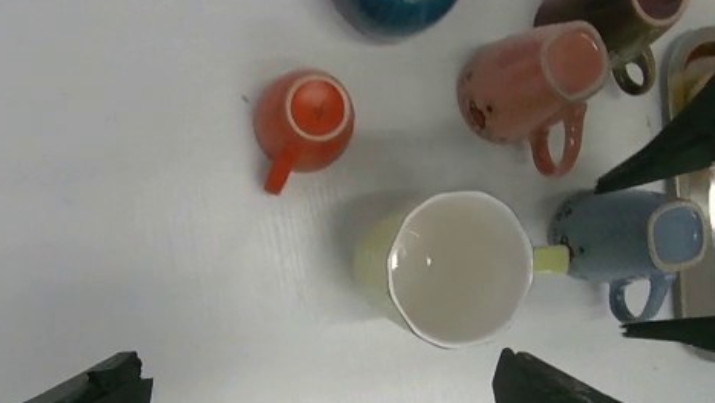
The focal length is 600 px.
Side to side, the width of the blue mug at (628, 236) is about 8.4 cm.
